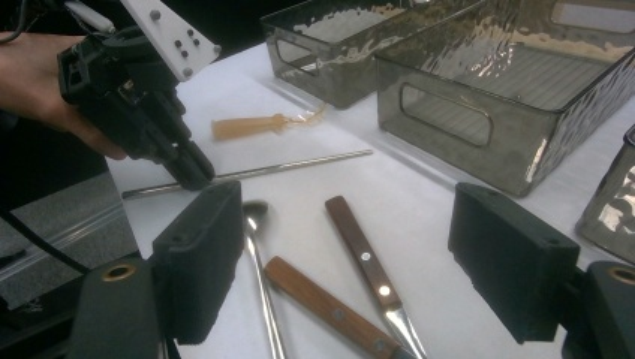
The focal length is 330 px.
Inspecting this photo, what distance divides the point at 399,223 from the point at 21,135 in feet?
4.596

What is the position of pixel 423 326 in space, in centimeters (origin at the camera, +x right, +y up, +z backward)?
(6.1, -8.5, -18.7)

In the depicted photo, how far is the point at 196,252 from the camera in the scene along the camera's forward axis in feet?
0.217

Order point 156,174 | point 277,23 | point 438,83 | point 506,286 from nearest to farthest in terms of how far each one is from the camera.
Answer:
point 506,286 → point 438,83 → point 156,174 → point 277,23

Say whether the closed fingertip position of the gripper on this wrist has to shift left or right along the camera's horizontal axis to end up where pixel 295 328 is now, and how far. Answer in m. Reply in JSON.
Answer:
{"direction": "left", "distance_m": 0.022}

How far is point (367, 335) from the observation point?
0.177m

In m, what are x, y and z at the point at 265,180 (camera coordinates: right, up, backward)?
(-0.047, -0.001, -0.300)

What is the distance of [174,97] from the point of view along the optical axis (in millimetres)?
279

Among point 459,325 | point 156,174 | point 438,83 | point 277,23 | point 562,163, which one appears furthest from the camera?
point 277,23

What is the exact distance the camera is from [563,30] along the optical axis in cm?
37.9

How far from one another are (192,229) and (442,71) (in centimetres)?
35.7

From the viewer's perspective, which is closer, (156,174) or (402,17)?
(156,174)

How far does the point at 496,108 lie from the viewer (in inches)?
8.42

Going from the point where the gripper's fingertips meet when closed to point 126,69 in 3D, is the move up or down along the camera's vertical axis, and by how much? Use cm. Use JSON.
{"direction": "up", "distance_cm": 8.0}

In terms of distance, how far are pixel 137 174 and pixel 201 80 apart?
206 millimetres

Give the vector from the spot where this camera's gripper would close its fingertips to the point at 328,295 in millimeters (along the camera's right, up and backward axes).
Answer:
(-2, -64, -85)

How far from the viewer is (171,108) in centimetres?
27.4

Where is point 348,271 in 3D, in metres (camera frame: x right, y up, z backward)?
(0.021, -0.062, -0.220)

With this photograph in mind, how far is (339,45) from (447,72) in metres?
0.133

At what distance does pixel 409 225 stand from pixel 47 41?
0.974 ft

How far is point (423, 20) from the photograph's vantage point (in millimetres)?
377

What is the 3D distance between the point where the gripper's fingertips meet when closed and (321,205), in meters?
0.156

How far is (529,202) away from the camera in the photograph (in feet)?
0.786

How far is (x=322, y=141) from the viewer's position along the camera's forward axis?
13.07 inches

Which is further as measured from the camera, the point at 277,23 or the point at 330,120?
the point at 277,23

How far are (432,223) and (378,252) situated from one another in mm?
47

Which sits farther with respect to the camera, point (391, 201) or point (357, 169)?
point (357, 169)
